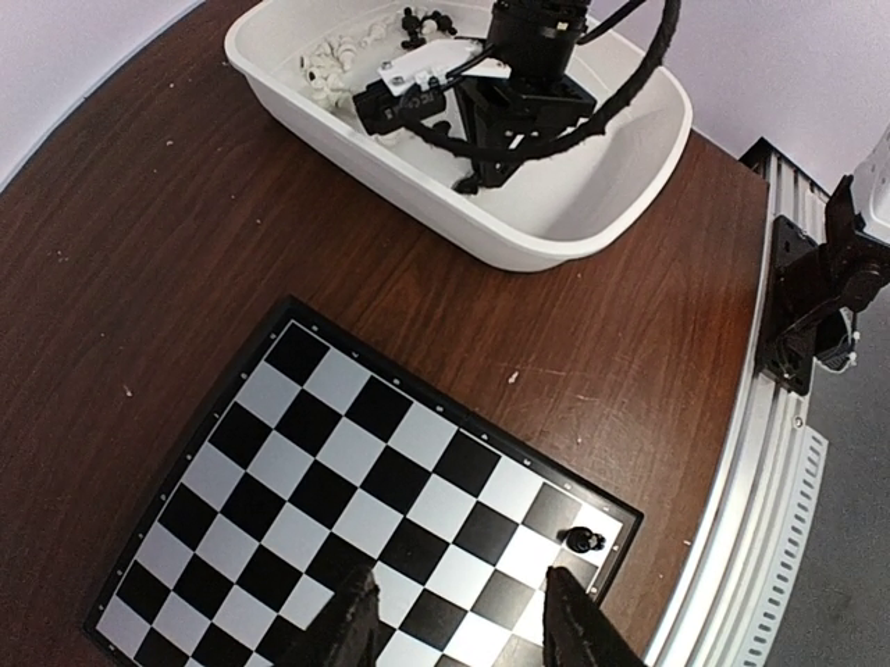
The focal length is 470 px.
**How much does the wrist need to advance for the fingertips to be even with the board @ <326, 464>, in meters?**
Approx. 0.150 m.

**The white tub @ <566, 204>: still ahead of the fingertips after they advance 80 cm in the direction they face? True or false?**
false

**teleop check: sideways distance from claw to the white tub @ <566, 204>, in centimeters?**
My estimate is 8.6 cm right.

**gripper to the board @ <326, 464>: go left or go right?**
Left, that's it.

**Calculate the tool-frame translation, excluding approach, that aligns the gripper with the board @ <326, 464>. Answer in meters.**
It's 0.081 m left and 0.087 m down in the gripper's frame.

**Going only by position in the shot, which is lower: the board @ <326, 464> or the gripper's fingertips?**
The gripper's fingertips are lower in the shot.

